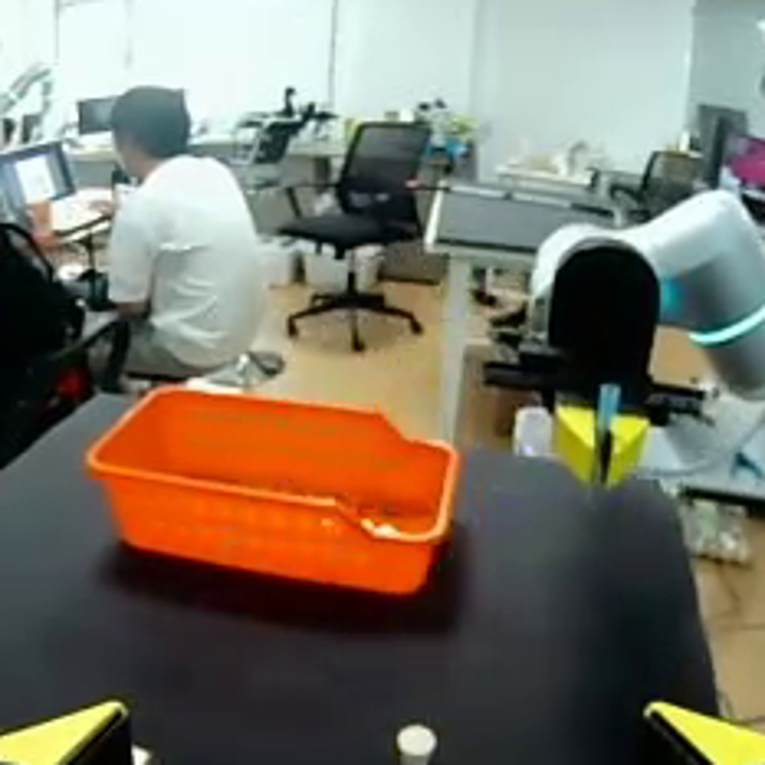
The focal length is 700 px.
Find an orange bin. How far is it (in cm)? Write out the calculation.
Location: (211, 458)
Endpoints: (91, 454), (450, 514)
Size in the image = √((450 − 91)² + (514 − 454)²) = 364 px
Actual size ≈ 32.2 cm
Depth = focal length × actual size / size in the image = 700 × 32.2 / 364 = 61.9 cm
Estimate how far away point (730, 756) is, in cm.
7.7
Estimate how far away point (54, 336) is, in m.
1.26
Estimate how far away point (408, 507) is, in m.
0.64
